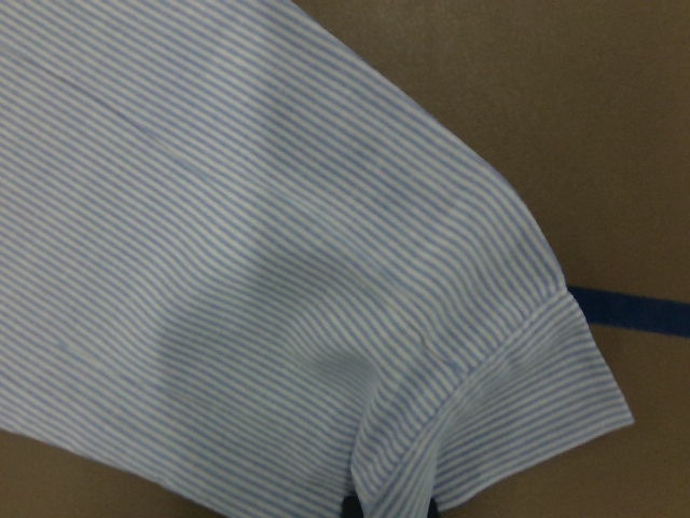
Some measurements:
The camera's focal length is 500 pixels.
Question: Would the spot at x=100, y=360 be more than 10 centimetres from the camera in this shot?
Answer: yes

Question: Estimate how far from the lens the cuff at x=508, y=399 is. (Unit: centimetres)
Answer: 14.1 centimetres

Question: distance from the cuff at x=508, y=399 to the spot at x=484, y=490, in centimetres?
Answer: 3.1 centimetres

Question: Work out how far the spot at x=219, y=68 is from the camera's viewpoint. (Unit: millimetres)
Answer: 130 millimetres

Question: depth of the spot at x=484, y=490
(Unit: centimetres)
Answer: 14.9 centimetres

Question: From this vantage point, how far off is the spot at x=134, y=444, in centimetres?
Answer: 14.5 centimetres

